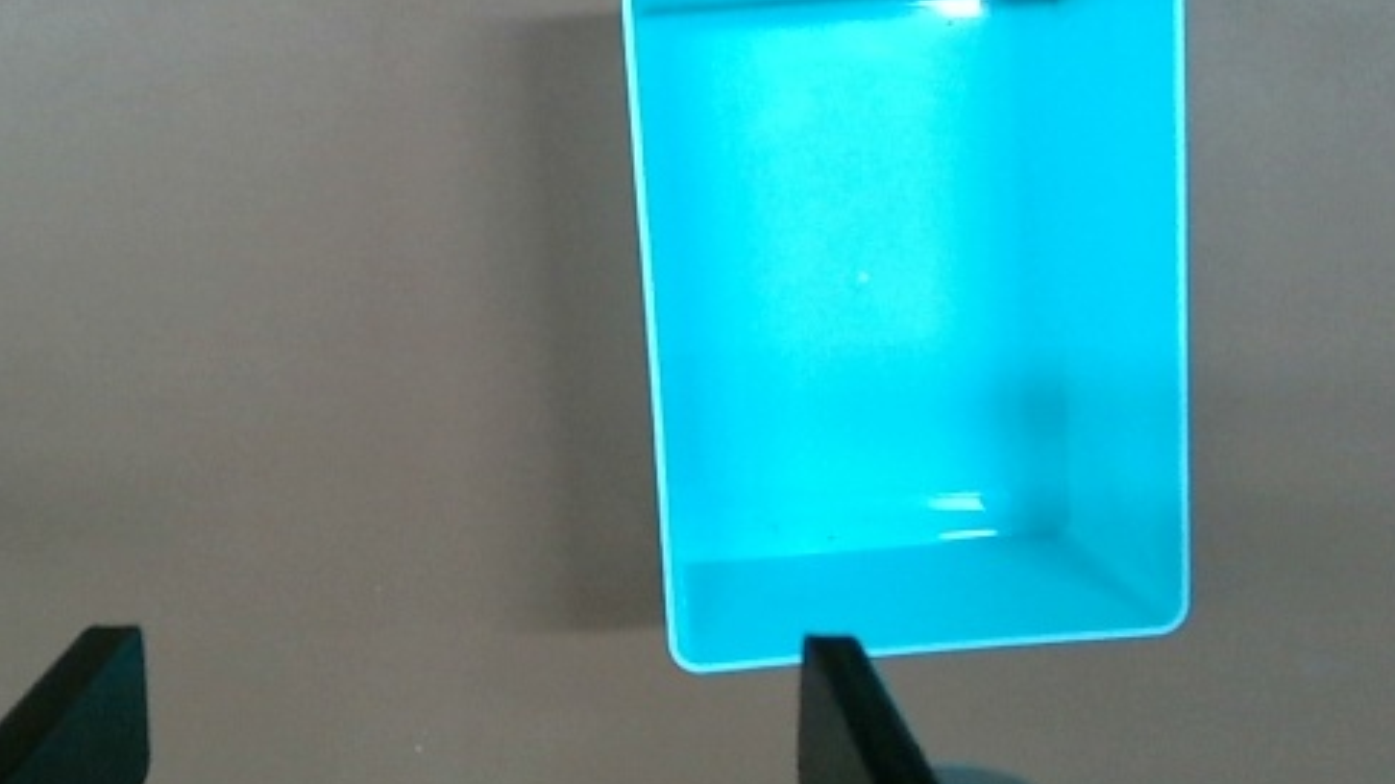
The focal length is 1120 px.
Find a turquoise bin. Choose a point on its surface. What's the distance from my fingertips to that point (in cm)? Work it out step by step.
Where the fingertips would meet: pixel (483, 658), depth ≈ 16.4 cm
Turquoise bin: pixel (912, 148), depth ≈ 58.4 cm
Forward = object depth − fingertip depth = 58.4 − 16.4 = 42.0 cm
Right of the fingertips ≈ 19.7 cm
Down from the fingertips ≈ -11.4 cm
Distance = √(forward² + right² + down²) = √(42.0² + 19.7² + (-11.4)²) = 47.8 cm
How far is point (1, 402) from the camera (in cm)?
60.1
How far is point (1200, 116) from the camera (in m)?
0.584
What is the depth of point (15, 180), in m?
0.587
